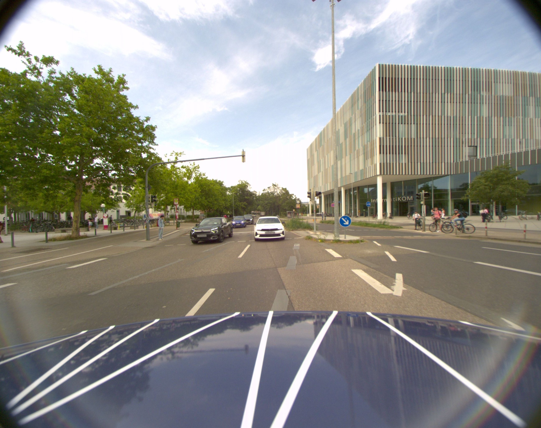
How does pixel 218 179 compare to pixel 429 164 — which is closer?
pixel 429 164

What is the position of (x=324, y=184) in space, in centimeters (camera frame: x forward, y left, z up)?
(6053, -1675, 995)

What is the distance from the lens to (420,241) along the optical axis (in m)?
10.7

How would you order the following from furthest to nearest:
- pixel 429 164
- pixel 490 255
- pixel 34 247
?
pixel 429 164
pixel 34 247
pixel 490 255

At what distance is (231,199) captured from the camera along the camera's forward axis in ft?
222

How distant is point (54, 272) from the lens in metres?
6.51

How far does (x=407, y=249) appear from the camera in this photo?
8178 mm

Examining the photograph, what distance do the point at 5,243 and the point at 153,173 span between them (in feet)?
37.1

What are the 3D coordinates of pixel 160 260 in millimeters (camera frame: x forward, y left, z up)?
(7584, 4449, -1784)

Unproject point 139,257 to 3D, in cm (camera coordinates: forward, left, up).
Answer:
(849, 590, -187)

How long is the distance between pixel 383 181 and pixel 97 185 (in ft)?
159

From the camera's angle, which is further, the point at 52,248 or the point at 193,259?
the point at 52,248

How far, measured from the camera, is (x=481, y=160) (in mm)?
32716

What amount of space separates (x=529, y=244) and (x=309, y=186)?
68.1m

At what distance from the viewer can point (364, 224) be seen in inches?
878

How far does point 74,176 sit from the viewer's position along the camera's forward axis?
538 inches

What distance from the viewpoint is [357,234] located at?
14.1 metres

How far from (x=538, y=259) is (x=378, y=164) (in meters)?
31.7

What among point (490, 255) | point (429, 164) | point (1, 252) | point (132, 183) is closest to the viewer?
point (490, 255)

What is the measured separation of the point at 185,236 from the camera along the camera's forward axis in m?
16.3

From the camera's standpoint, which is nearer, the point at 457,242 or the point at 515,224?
the point at 457,242

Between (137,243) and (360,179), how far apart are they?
3971cm

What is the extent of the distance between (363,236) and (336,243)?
15.5 ft
